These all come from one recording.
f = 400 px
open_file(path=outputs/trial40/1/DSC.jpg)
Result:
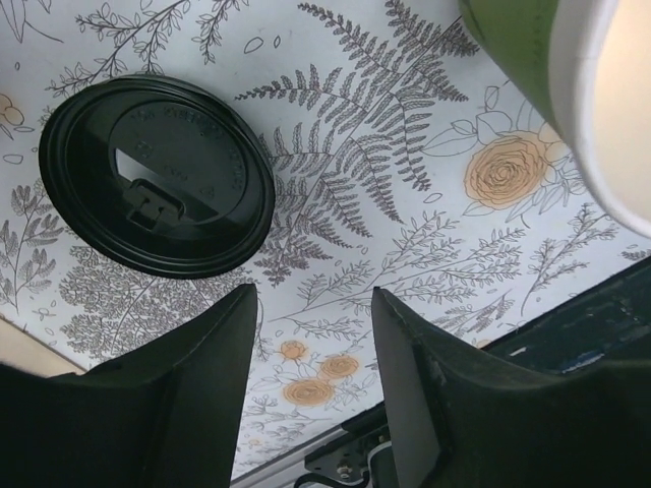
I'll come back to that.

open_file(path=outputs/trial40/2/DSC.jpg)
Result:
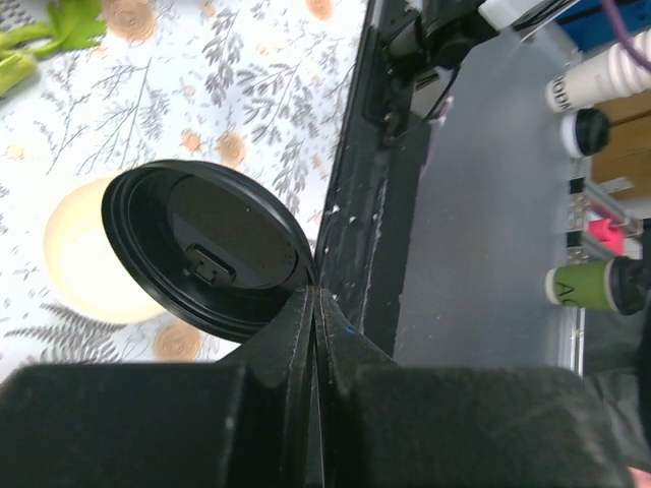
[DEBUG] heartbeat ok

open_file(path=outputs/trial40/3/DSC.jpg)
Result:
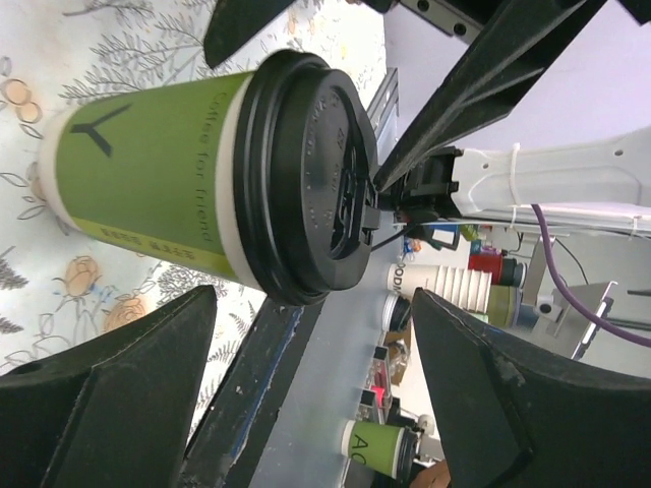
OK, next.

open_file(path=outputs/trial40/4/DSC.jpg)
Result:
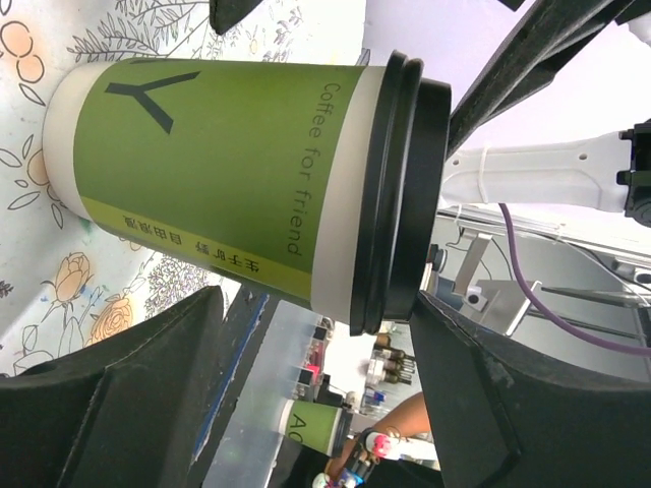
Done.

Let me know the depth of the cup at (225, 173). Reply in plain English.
The distance from the camera to the cup at (225, 173) is 104 millimetres.
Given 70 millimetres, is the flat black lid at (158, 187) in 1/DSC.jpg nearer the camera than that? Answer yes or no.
no
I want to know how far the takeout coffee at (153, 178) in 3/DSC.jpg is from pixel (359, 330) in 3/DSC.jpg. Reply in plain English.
As the crow flies, the takeout coffee at (153, 178) in 3/DSC.jpg to pixel (359, 330) in 3/DSC.jpg is 628 millimetres.
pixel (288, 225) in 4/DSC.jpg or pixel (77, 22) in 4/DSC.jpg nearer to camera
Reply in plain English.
In the comparison between pixel (288, 225) in 4/DSC.jpg and pixel (77, 22) in 4/DSC.jpg, the closer to the camera is pixel (288, 225) in 4/DSC.jpg.
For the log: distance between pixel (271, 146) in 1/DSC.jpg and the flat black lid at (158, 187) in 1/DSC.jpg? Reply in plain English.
The flat black lid at (158, 187) in 1/DSC.jpg lies at a distance from pixel (271, 146) in 1/DSC.jpg of about 53 millimetres.
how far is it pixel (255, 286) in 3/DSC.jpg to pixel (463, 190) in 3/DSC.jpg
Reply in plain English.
Straight-line distance, pixel (255, 286) in 3/DSC.jpg to pixel (463, 190) in 3/DSC.jpg: 383 millimetres.
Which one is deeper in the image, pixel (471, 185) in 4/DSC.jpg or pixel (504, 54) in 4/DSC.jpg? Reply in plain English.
Between pixel (504, 54) in 4/DSC.jpg and pixel (471, 185) in 4/DSC.jpg, the greater distance from the camera belongs to pixel (471, 185) in 4/DSC.jpg.
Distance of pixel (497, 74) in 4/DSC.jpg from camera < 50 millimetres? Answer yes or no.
no
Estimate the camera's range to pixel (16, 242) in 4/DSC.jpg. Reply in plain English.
In camera coordinates, pixel (16, 242) in 4/DSC.jpg has a depth of 125 millimetres.
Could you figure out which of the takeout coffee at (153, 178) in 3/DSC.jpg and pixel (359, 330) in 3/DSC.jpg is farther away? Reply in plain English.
When the takeout coffee at (153, 178) in 3/DSC.jpg and pixel (359, 330) in 3/DSC.jpg are compared by camera distance, the farther is pixel (359, 330) in 3/DSC.jpg.
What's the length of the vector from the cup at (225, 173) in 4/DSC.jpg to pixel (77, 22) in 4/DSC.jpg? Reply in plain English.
In the real scene, the cup at (225, 173) in 4/DSC.jpg and pixel (77, 22) in 4/DSC.jpg are separated by 79 millimetres, point to point.
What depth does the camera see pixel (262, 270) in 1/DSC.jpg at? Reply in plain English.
The photo places pixel (262, 270) in 1/DSC.jpg at a depth of 228 millimetres.
